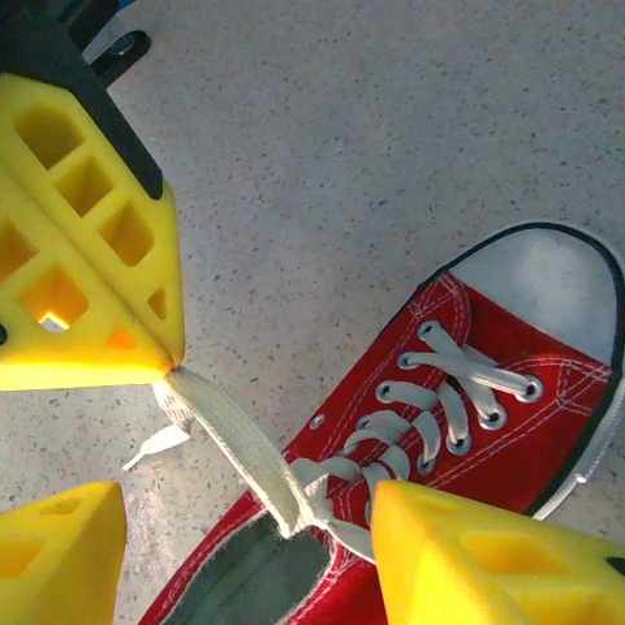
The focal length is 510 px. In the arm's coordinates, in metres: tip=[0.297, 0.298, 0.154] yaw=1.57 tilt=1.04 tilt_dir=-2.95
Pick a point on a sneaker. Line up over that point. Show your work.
Sneaker: at (482, 397)
Going straight down, the gripper lands at: (329, 554)
Gap right in the image ≈ 0.056 m
Gap up in the image ≈ 0.050 m
Image right, in the arm's axes = (cos(yaw), sin(yaw)) = (cos(1.57), sin(1.57)) = (0.001, 1.000)
Image up, in the arm's axes = (-sin(yaw), cos(yaw)) = (-1.000, 0.001)
Move = gap right * image right + gap up * image up = 0.056 * (0.001, 1.000) + 0.050 * (-1.000, 0.001) = (-0.050, 0.056) m
New position = tip + move = (0.297, 0.298) + (-0.050, 0.056) = (0.247, 0.354) m
Distance to move = sqrt((-0.050)^2 + 0.056^2) = 0.075 m
Lined up already (within 0.02 m)? 0.075 >= 0.02, so no
